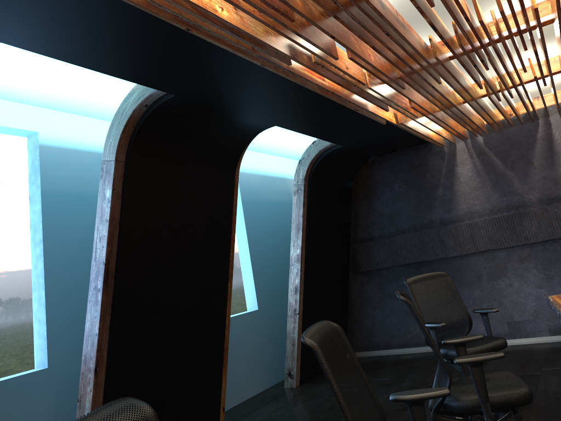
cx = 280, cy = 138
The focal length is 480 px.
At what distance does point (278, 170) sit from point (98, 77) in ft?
15.2

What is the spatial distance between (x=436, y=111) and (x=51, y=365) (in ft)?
15.8

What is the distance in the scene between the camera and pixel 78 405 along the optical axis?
390 cm

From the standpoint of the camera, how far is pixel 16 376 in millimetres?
4067

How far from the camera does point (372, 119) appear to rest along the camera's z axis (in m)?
5.70

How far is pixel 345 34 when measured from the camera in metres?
3.39

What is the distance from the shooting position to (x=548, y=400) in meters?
4.28

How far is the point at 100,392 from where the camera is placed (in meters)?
3.90

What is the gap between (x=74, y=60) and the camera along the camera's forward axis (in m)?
3.12

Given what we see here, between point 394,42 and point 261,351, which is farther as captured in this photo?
point 261,351

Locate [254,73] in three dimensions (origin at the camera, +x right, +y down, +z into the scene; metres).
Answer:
(-0.21, -0.52, 3.82)

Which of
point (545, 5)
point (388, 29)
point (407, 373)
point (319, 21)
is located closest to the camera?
point (319, 21)

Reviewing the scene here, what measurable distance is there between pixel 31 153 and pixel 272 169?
173 inches

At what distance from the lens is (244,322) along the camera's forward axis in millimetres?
6727

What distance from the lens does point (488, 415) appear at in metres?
2.81

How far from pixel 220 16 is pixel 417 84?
2.31 m

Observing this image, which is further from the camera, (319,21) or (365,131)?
(365,131)

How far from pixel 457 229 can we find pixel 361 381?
5.42 metres

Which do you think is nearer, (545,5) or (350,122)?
(545,5)

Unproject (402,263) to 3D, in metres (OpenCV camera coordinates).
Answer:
(1.92, 1.98, 7.58)

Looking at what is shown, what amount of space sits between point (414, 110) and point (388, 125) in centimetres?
72

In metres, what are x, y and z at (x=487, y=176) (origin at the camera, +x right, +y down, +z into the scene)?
(3.06, 0.57, 7.12)

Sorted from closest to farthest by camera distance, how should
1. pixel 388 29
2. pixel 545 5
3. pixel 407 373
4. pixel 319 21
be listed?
1. pixel 319 21
2. pixel 388 29
3. pixel 545 5
4. pixel 407 373
